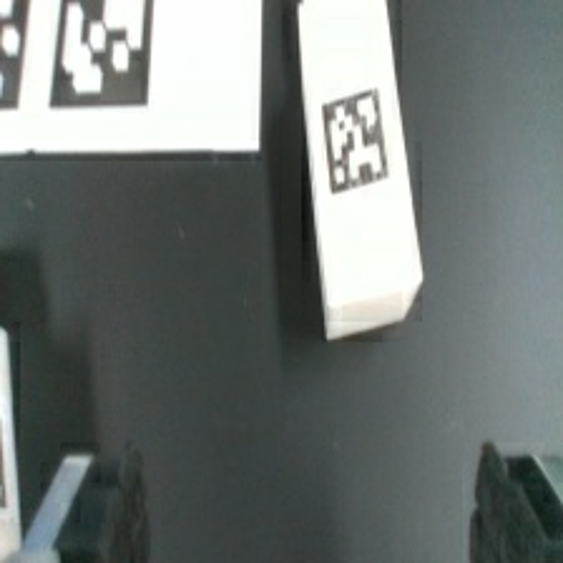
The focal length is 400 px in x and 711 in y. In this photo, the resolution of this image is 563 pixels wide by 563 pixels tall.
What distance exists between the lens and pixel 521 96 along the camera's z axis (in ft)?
0.539

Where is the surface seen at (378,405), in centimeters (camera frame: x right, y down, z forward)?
(3.5, 2.7, 14.9)

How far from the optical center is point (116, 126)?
17.8cm

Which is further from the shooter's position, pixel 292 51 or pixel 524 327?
pixel 292 51

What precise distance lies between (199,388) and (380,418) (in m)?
0.070

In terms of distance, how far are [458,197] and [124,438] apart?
14.3 centimetres

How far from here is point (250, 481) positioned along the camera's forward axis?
149mm

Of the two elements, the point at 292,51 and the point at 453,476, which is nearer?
the point at 453,476

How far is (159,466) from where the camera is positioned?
0.152 metres

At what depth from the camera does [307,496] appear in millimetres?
146

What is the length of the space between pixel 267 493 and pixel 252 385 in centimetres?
2.3

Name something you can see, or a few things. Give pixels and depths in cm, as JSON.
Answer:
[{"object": "leg", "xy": [360, 164], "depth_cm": 13.3}]

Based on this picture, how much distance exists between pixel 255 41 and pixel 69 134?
87mm

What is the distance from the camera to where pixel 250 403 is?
0.503ft

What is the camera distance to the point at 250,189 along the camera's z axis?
168mm

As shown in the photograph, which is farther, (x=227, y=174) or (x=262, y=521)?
(x=227, y=174)

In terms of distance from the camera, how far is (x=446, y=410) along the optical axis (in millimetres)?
147

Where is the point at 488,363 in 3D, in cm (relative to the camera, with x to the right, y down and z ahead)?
(7.6, 1.8, 14.8)
